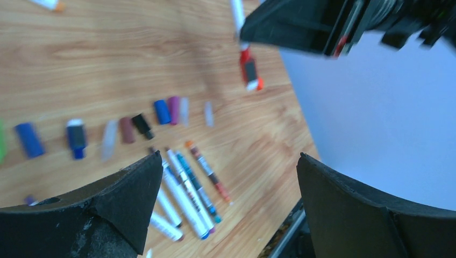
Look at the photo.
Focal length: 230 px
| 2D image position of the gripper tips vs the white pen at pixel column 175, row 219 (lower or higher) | higher |
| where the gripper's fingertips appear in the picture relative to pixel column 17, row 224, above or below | above |
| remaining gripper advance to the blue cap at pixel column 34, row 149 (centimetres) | 3 |
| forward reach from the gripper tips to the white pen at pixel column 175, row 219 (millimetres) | 14 |
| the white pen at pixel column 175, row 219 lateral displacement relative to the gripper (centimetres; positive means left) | 7 |
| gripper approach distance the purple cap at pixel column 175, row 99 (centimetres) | 16 |
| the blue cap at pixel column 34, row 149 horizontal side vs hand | left |
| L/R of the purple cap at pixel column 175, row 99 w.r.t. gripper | left |
